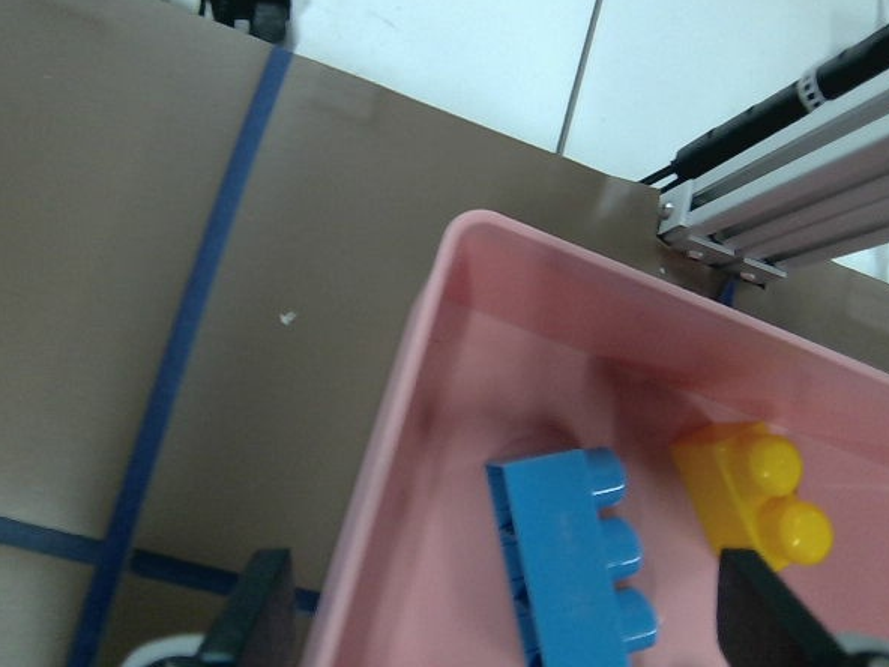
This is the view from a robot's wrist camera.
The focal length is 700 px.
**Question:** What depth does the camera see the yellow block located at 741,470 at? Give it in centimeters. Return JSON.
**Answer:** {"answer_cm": 31.3}

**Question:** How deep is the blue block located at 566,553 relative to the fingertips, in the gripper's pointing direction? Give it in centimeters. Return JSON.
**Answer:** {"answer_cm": 13.0}

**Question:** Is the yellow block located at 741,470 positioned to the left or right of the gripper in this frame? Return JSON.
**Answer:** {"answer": "right"}

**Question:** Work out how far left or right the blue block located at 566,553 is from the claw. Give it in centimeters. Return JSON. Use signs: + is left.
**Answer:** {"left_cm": -3.4}

